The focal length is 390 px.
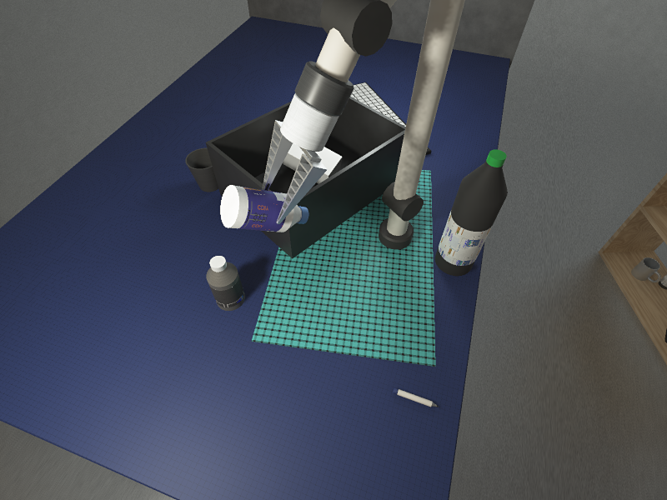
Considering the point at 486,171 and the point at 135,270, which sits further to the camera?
the point at 135,270

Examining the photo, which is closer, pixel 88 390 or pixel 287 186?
pixel 88 390

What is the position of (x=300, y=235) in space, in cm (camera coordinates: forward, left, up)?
(90.0, 7.5, 3.3)

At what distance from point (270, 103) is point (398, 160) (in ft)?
1.88

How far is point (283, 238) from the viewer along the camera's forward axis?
908 mm

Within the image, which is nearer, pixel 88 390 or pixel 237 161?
pixel 88 390

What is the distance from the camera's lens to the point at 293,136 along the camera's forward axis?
0.55 metres

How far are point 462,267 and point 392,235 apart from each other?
17.5cm

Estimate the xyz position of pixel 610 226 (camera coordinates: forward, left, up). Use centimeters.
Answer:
(189.8, -133.7, 11.5)

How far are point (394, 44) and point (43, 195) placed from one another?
1389mm

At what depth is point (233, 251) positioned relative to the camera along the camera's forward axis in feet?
3.11

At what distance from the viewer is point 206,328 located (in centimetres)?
81.8

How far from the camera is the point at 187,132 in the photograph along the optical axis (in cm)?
124.2

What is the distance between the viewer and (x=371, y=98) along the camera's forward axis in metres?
1.35

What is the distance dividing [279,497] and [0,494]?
1113mm

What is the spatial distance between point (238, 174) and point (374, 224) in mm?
358

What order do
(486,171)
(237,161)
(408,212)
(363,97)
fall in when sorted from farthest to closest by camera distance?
(363,97) > (237,161) > (408,212) > (486,171)

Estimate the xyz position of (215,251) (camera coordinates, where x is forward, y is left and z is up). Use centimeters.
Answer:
(94.6, 28.4, -0.3)

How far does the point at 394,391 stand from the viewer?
73.2 centimetres

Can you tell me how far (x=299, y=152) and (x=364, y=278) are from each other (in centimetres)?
38.8

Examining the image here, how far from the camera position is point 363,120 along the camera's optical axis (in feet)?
3.52

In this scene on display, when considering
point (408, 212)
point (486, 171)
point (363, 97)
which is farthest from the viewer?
point (363, 97)

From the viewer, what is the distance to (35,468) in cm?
122.2
